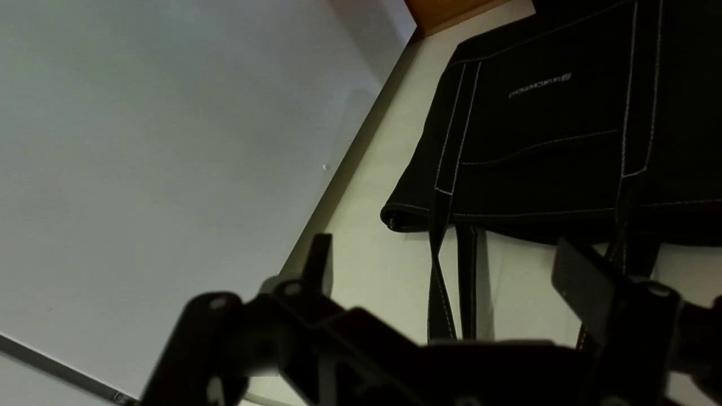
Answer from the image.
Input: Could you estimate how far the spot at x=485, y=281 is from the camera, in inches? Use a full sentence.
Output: Seen from the camera, the spot at x=485, y=281 lies at a depth of 21.0 inches.
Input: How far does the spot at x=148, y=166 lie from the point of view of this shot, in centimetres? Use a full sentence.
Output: The range from the camera to the spot at x=148, y=166 is 56.8 centimetres.
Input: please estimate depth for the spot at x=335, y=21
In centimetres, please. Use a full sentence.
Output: The spot at x=335, y=21 appears at a camera distance of 84.4 centimetres.
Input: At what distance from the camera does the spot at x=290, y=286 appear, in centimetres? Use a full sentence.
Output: The distance from the camera to the spot at x=290, y=286 is 11.4 centimetres.
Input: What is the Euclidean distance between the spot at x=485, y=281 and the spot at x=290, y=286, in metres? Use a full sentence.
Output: The distance separating the spot at x=485, y=281 and the spot at x=290, y=286 is roughly 0.461 metres.
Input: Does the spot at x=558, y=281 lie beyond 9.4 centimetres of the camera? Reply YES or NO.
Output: YES
